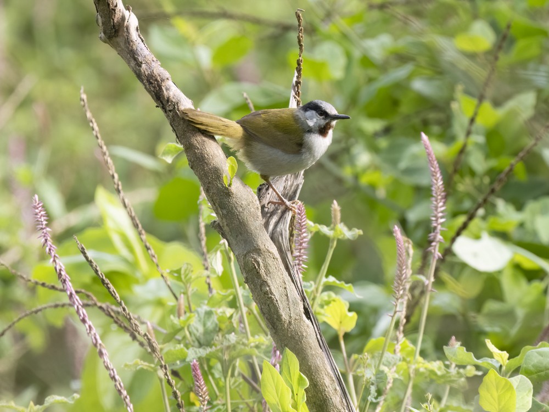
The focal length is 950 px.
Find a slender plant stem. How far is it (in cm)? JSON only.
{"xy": [241, 304], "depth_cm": 54.5}
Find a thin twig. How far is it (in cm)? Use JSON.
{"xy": [119, 189], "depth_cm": 56.6}
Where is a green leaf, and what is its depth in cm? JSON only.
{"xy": [120, 228], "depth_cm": 77.0}
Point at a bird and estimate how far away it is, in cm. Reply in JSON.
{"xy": [275, 138], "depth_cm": 72.8}
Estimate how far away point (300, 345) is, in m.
0.510
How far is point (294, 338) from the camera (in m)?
0.509
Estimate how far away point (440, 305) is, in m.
0.730
